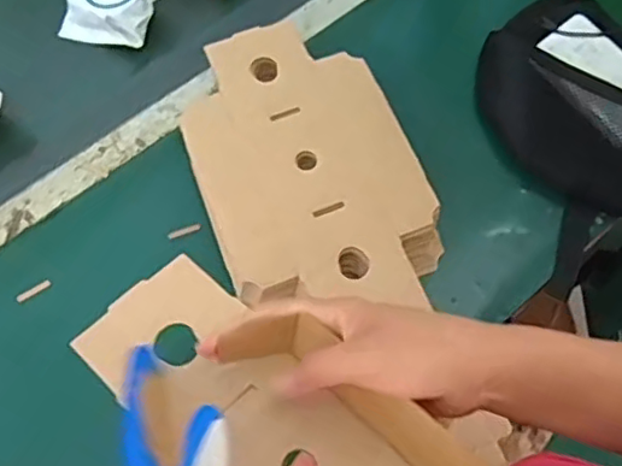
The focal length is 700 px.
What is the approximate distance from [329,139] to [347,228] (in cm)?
8.8

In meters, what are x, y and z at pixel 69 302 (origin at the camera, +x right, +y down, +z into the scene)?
(-0.219, 0.063, 0.643)

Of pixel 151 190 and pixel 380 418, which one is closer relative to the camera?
pixel 380 418

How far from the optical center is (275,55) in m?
0.685

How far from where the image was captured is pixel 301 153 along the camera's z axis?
0.642 meters

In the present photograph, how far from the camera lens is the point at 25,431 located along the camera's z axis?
61.6cm

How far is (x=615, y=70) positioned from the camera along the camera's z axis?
0.673 meters

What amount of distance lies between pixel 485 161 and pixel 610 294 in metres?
0.832

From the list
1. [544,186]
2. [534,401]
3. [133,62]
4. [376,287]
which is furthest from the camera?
[133,62]

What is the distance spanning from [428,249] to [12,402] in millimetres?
390

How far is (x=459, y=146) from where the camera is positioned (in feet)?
2.299

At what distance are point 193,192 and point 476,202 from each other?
0.272 metres

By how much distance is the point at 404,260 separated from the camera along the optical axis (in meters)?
0.607

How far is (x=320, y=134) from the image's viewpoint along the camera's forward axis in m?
0.647

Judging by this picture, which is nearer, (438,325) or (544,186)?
(438,325)

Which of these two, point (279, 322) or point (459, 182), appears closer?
point (279, 322)

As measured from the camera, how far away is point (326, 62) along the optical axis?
0.678 m

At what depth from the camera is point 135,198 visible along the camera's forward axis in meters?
0.661

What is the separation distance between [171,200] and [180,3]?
0.244 metres

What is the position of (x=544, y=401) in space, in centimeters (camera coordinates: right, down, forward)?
(12.4, 9.0, 36.9)

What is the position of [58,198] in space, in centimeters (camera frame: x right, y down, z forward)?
(-23.9, -3.3, 67.2)

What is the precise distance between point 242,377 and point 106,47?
1.542 feet

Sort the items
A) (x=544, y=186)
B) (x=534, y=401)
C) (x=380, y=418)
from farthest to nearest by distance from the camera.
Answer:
(x=544, y=186), (x=380, y=418), (x=534, y=401)
